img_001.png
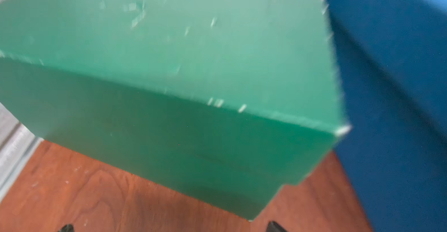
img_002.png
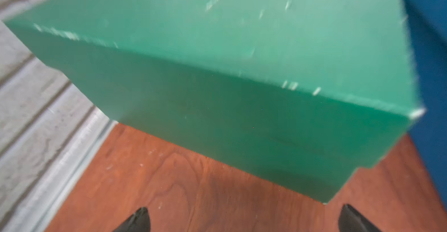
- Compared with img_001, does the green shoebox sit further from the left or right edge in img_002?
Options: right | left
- left
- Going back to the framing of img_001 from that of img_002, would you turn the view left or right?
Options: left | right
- right
